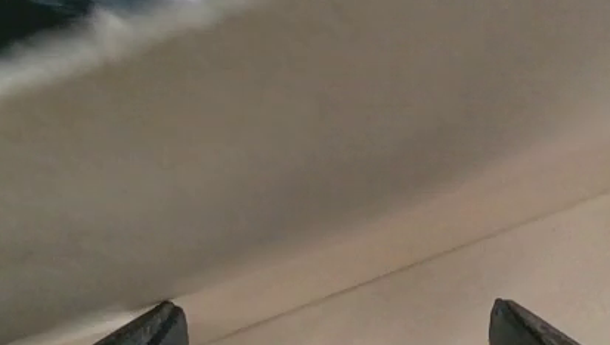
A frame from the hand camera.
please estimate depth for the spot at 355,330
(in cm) ~31.2 cm
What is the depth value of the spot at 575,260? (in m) ~0.304 m
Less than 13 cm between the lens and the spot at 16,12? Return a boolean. true
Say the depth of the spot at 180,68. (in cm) ~7.1 cm
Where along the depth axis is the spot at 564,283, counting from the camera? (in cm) ~30.1 cm
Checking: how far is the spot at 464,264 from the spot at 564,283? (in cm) ~5.0 cm
